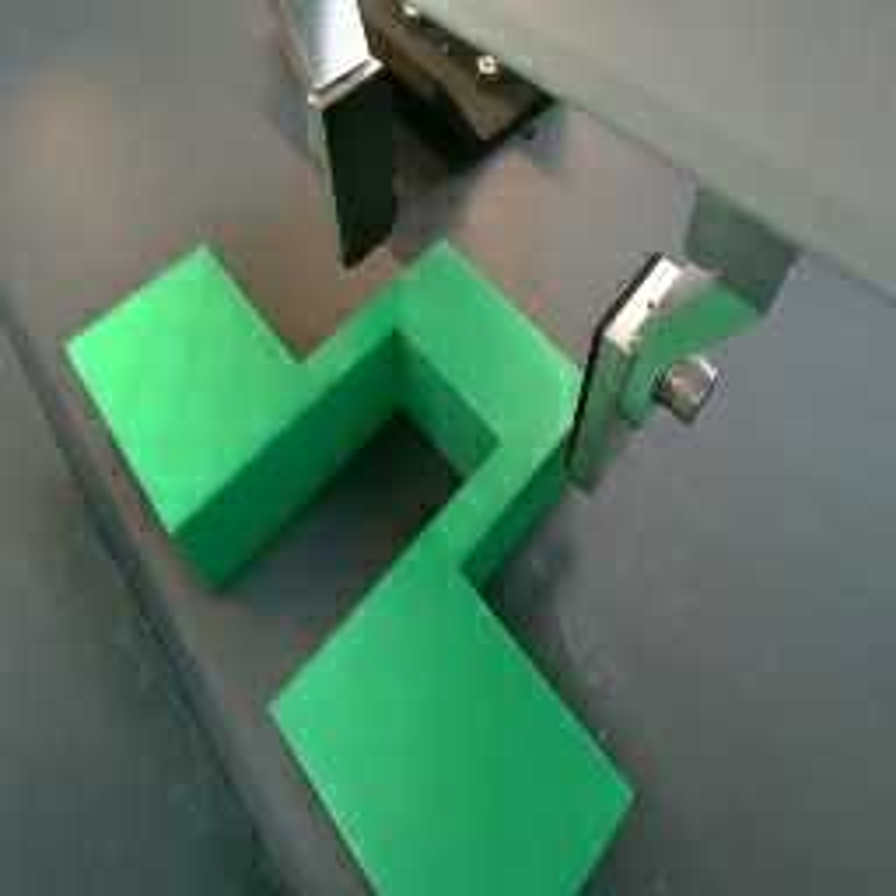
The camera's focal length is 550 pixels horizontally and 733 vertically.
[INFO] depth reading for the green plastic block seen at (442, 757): 11 centimetres.
